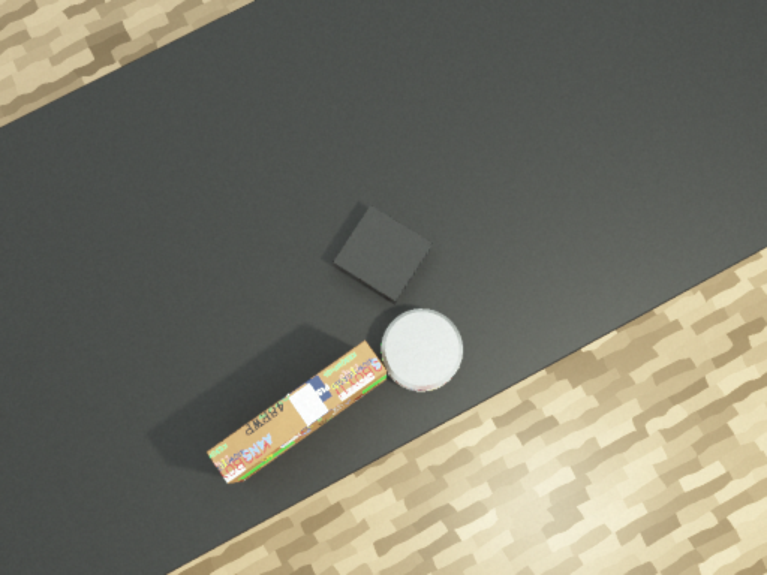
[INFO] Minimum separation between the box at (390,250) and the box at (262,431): 6.0 centimeters
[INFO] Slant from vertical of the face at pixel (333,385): 90 degrees
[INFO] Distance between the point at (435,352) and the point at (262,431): 20.4 centimeters
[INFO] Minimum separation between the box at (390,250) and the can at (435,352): 1.5 centimeters
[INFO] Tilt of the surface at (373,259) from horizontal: 0 degrees
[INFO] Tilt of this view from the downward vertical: 10 degrees
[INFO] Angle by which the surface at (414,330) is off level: 0 degrees
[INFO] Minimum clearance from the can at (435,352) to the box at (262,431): 0.5 centimeters
